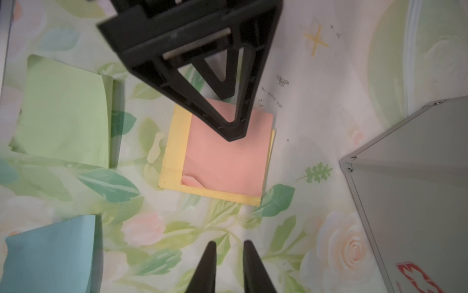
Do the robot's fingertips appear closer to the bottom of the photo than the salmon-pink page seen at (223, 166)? Yes.
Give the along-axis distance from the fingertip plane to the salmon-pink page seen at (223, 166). Approximately 70 mm.
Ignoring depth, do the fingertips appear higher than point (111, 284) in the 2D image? Yes.
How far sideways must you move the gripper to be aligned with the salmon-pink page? 7 mm left.
